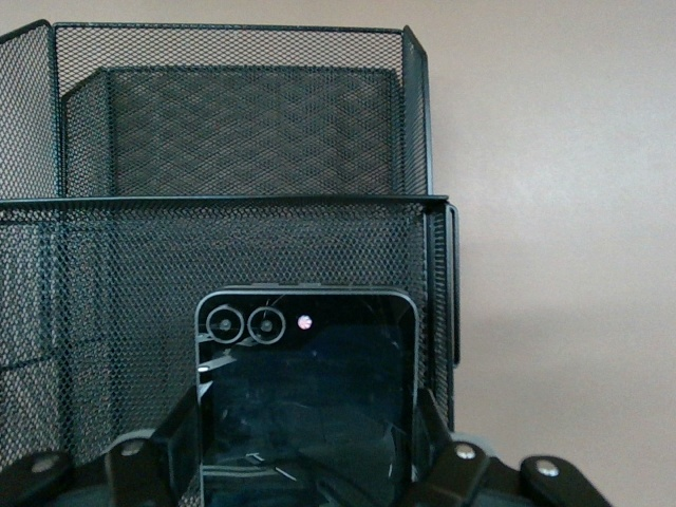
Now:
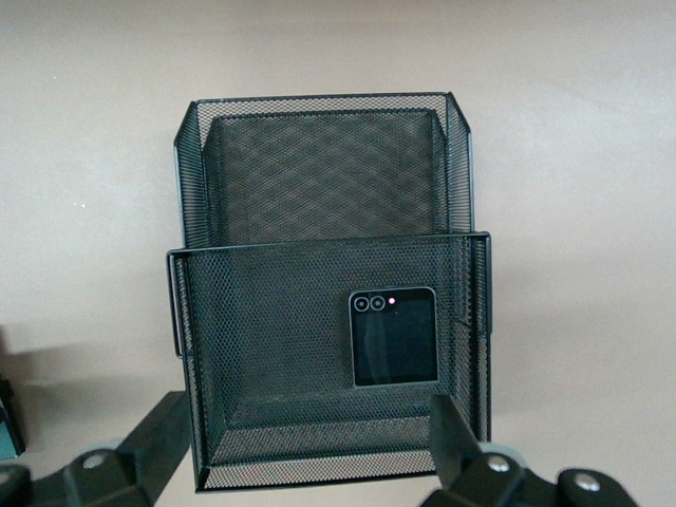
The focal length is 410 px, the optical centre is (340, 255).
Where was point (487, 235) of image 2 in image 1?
[446, 200]
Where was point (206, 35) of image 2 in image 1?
out of view
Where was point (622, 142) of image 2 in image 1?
[638, 121]
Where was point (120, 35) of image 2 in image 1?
out of view
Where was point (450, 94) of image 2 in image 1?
[407, 29]
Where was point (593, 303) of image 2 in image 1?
[607, 333]
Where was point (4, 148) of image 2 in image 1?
out of view
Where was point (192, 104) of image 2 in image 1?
[43, 23]
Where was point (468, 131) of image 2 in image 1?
[424, 61]
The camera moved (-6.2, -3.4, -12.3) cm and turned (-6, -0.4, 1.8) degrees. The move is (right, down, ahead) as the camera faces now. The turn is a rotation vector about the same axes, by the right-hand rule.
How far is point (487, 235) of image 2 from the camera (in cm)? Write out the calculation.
In image 1: (446, 200)
Lens distortion: small
With the camera's turn undone = (446, 200) rotated by (6, 0.4, -1.8) degrees = (449, 152)
Parallax in y = 152 - 235 = -83 px
Pixels from centre = 152 - 255 = -103 px
Depth = (focal length · move down - pixels from centre · move ahead) / parallax = (410 · (-3.4) - (-103) · (-12.3)) / (-83) = (-1394 - 1266.9) / (-83) = -2660.9 / (-83) = 32.1 cm
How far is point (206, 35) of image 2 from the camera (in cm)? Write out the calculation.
In image 1: out of view, so can't triangulate
Depth by eye ≈ 43.9 cm
